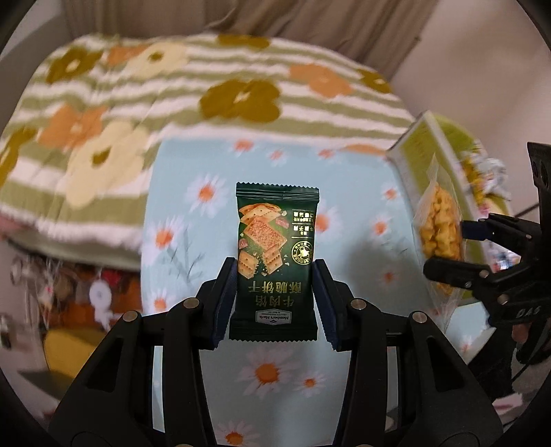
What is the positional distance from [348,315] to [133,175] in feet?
1.628

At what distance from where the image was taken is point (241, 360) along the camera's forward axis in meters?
0.178

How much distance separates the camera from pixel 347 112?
0.708 m

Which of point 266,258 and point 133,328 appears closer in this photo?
point 133,328

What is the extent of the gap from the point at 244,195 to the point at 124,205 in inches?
14.96

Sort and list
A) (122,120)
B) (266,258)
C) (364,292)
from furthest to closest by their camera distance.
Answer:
(122,120) → (364,292) → (266,258)

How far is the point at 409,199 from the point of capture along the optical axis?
319mm

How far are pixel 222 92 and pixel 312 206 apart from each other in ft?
2.056

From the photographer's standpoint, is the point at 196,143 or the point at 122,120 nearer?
the point at 196,143

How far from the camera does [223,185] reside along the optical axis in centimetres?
25.7

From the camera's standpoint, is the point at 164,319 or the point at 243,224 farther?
the point at 243,224

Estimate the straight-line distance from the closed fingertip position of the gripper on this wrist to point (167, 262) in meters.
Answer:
0.137

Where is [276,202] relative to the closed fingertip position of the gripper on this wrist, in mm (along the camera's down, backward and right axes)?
(-40, -1, 1)

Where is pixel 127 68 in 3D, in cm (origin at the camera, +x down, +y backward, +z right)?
(-58.1, -55.8, -60.4)

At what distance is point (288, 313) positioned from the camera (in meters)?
0.117

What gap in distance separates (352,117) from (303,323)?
77.0 cm

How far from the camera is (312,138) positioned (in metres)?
0.600

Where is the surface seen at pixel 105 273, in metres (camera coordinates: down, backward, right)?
(0.267, -0.665, -0.727)

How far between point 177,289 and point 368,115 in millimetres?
860

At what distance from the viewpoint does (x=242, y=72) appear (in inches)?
26.46

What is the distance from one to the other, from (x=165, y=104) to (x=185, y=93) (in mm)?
78

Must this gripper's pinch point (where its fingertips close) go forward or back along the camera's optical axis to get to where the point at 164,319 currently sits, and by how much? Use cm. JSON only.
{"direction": "back", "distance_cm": 6.1}

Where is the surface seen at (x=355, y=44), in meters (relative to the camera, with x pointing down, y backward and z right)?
(-1.073, -0.981, 0.515)

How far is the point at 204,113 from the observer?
0.526 meters

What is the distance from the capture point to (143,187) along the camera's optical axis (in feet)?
1.295

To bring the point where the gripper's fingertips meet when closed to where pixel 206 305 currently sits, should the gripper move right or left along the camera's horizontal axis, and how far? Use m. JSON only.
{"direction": "left", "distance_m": 0.030}

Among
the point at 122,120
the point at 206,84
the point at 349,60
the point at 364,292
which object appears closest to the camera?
the point at 364,292
